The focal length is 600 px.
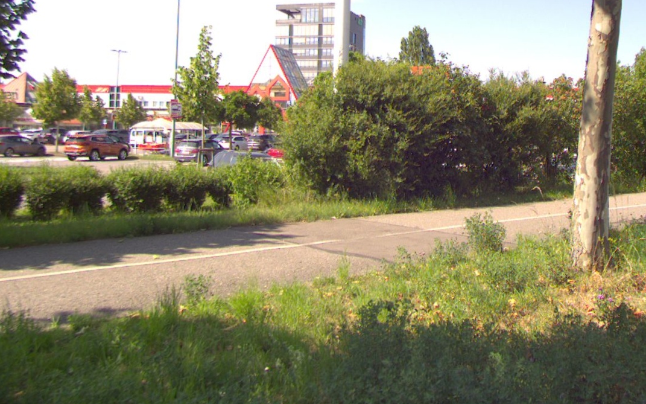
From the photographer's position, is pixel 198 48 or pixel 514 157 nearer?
pixel 514 157

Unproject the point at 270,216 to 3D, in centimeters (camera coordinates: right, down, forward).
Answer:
(-87, 22, 1039)

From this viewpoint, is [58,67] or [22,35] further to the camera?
[58,67]

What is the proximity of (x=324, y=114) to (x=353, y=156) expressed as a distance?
105 centimetres

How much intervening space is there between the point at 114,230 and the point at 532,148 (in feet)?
35.7

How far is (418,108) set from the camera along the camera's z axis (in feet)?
44.1

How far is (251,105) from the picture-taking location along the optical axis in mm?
39743

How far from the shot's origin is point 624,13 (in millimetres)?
5090

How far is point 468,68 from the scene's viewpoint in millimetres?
17118

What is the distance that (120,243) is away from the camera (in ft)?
27.3

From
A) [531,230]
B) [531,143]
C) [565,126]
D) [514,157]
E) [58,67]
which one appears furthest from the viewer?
[58,67]

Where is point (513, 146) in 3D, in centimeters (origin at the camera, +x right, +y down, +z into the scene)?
(509, -140, 1551)

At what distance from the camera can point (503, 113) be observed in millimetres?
14807

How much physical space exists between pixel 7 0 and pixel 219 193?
6924mm

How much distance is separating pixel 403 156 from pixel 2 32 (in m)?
7.50

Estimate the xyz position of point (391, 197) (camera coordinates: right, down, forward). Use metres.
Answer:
(1.38, -0.09, 11.92)

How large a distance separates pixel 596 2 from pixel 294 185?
815 centimetres

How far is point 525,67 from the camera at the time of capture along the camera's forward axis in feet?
51.6

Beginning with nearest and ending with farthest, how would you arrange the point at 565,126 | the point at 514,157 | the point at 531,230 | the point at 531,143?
the point at 531,230, the point at 514,157, the point at 531,143, the point at 565,126

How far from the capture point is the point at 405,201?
12.2 metres

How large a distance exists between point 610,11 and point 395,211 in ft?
23.3

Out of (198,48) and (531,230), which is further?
(198,48)

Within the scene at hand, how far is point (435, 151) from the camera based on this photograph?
13.6 metres
